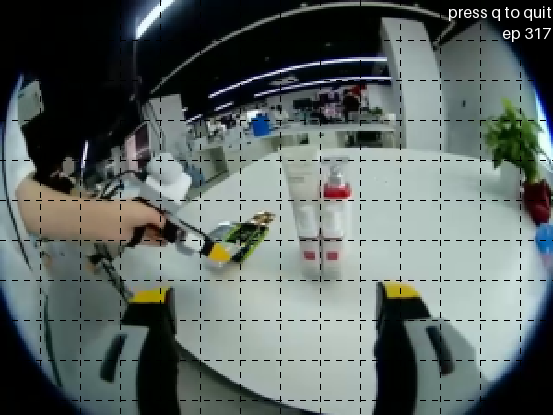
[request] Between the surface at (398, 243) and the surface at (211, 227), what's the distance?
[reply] Around 0.443 m, point to point.
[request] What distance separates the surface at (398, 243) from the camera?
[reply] It's about 0.272 m away.
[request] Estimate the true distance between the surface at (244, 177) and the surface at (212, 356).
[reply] Close to 0.737 m.
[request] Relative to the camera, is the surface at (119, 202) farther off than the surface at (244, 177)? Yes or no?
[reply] no
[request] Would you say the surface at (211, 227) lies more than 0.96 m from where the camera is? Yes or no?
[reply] no
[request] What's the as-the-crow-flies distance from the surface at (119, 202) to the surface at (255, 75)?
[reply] Just about 5.235 m.
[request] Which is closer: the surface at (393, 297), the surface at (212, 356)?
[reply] Looks like the surface at (393, 297).
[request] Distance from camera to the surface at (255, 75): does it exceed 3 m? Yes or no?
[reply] yes
